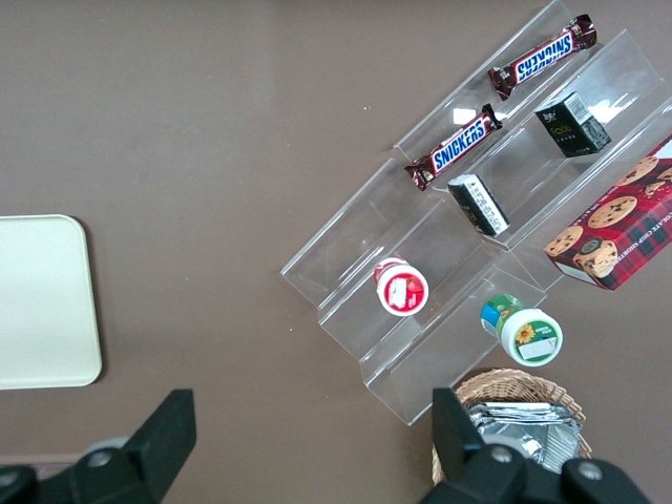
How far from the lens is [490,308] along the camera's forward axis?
1.405 feet

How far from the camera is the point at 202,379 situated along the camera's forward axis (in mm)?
629

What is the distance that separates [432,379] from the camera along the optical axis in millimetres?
542

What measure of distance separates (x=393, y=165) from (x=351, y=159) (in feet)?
0.198

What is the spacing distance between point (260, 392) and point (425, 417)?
10.17 inches

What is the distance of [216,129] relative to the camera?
1.909ft

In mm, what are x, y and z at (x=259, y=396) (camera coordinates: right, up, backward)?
(-126, -225, -635)

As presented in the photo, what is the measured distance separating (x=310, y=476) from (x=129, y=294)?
0.392 m

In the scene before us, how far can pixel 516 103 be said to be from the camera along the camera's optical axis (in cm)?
55.3

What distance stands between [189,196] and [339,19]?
1.051ft

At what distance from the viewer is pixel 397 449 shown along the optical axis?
65.7cm

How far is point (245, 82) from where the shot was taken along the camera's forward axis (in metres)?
0.574

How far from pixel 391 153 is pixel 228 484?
0.563 metres

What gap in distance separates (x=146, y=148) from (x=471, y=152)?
453mm

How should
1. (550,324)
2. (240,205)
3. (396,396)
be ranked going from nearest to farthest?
(550,324)
(396,396)
(240,205)

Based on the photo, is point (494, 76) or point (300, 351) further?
point (300, 351)

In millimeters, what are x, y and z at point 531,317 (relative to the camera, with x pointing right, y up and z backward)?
(166, -60, -366)

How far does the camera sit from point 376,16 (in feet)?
1.867

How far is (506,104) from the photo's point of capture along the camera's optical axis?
55.6 cm

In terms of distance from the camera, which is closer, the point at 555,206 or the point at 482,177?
the point at 555,206

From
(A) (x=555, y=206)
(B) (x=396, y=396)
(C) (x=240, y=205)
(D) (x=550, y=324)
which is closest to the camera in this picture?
(D) (x=550, y=324)

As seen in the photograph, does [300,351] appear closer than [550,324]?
No

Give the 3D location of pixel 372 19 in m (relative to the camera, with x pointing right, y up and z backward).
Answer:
(0.040, 0.312, -0.569)
